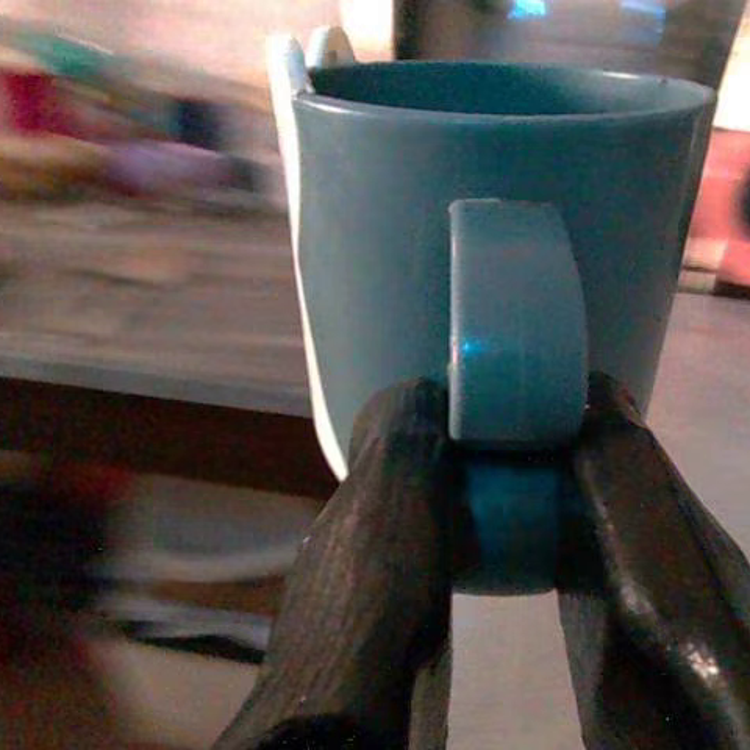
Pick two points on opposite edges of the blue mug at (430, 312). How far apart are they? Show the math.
Actual size ≈ 7.0 cm
Opposite edges: (298, 293), (660, 347)
Size in pixels = √((660 - 298)² + (347 - 293)²) = 366 px
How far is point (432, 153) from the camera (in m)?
0.09
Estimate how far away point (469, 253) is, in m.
0.08
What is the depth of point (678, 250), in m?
0.12
